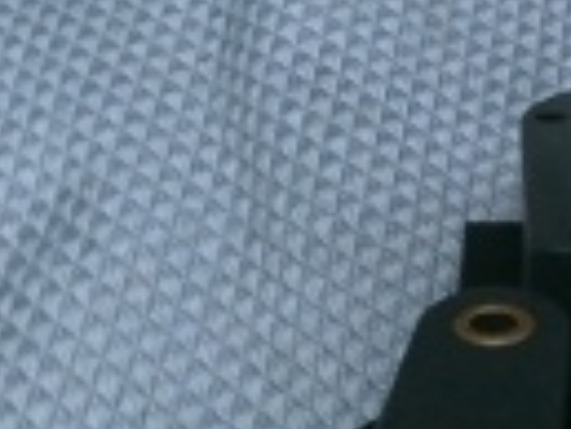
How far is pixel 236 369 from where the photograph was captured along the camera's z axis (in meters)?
0.13

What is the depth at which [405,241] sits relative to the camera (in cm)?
13.0

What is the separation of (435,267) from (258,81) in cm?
3.7

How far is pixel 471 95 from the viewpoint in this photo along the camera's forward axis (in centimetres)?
13.7

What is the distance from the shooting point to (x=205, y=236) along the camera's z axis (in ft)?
0.44

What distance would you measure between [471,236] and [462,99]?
50 mm

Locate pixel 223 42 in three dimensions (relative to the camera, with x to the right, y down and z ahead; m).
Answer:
(-0.008, -0.025, 0.142)

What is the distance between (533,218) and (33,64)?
87 mm

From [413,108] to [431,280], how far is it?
2.6 cm

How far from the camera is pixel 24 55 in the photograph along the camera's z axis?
146 mm

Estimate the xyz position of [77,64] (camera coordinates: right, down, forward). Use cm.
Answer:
(-2.8, -2.1, 14.4)

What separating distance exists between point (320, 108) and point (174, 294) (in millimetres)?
32

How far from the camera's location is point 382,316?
0.419 ft

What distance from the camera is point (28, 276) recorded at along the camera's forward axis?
0.13 m

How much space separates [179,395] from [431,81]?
0.178ft

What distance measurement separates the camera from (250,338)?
0.422ft

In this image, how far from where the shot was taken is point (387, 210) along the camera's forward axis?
132 mm

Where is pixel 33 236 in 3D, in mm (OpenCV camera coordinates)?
(-31, 3, 136)
